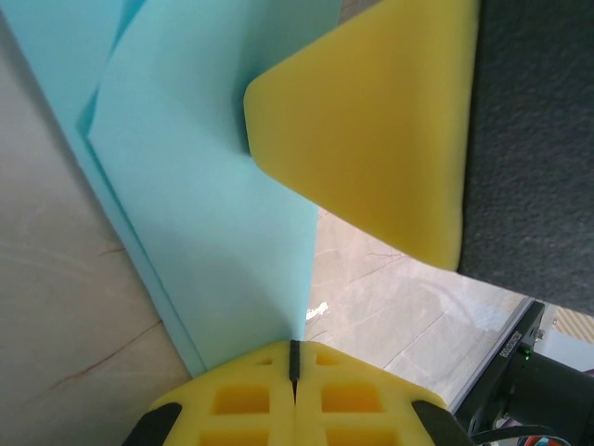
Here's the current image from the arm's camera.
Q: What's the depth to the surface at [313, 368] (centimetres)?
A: 7.5 centimetres
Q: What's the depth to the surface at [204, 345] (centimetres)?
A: 7.4 centimetres
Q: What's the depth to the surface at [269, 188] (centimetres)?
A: 7.5 centimetres
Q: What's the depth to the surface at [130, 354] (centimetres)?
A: 6.3 centimetres
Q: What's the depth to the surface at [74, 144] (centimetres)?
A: 4.8 centimetres
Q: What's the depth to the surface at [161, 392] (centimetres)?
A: 7.0 centimetres
